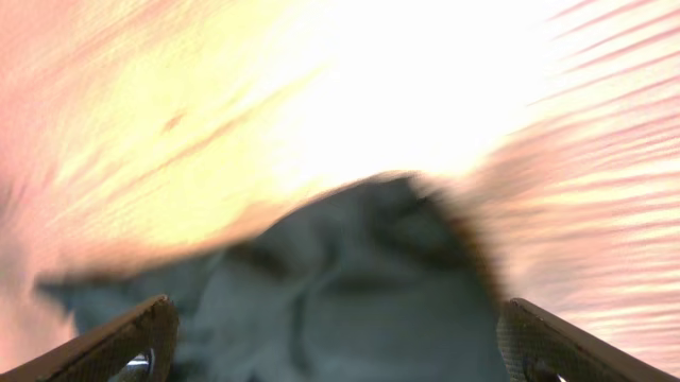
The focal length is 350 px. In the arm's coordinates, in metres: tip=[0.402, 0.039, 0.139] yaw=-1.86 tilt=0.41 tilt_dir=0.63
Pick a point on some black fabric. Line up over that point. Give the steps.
Black fabric: at (343, 300)
Where the gripper would land: (409, 204)
Offset right in the picture ~ -0.041 m
Offset up in the picture ~ -0.071 m
Picture right, in the arm's axes = (cos(yaw), sin(yaw)) = (cos(-1.86), sin(-1.86)) = (-0.285, -0.958)
Picture up, in the arm's axes = (-sin(yaw), cos(yaw)) = (0.958, -0.285)
Move = offset right * picture right + offset up * picture up = -0.041 * (-0.285, -0.958) + (-0.071) * (0.958, -0.285) = (-0.056, 0.060) m
New position = tip + move = (0.402, 0.039) + (-0.056, 0.060) = (0.346, 0.099) m
Distance to move = sqrt((-0.056)**2 + 0.060**2) = 0.082 m
Already lined up (within 0.02 m)? 0.082 >= 0.02, so no
